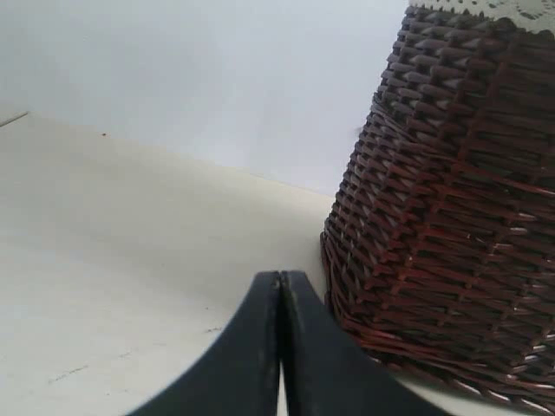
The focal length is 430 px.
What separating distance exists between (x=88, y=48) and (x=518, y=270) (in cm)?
60.3

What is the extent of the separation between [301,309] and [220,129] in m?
0.587

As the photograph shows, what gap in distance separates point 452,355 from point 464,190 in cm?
15.9

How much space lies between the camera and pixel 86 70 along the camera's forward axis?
636mm

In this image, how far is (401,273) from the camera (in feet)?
1.145

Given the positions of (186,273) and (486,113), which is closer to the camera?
(486,113)

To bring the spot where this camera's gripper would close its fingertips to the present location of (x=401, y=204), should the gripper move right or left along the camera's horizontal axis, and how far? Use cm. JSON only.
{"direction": "right", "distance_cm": 9.9}

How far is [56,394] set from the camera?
0.291m

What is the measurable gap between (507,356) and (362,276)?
0.451 feet

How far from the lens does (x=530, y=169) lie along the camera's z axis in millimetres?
295

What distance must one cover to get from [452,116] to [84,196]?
413 millimetres

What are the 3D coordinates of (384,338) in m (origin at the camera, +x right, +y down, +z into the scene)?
(0.096, 0.132, 0.379)

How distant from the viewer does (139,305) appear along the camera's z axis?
38.3 cm

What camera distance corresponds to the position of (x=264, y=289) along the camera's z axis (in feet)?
0.337

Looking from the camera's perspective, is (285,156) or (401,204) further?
(285,156)

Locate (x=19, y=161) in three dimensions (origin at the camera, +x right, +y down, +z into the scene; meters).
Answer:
(-0.321, -0.034, 0.539)

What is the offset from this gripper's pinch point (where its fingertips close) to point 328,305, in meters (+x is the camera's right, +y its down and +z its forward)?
(0.051, 0.085, 0.310)

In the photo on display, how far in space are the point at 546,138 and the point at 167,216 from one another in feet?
1.306

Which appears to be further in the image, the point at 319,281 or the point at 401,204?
the point at 319,281

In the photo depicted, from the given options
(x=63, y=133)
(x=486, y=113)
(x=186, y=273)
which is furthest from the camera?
(x=63, y=133)

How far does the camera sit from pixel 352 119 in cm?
63.7

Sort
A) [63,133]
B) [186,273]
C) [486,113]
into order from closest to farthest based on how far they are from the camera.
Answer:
[486,113] → [186,273] → [63,133]

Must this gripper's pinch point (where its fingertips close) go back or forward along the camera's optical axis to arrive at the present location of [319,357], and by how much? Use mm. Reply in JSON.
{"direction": "back", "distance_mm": 45}

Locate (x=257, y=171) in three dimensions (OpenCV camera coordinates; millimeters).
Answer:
(-29, -29, 687)

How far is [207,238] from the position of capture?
504mm

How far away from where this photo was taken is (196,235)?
19.81 inches

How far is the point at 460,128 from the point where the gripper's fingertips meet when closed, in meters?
0.239
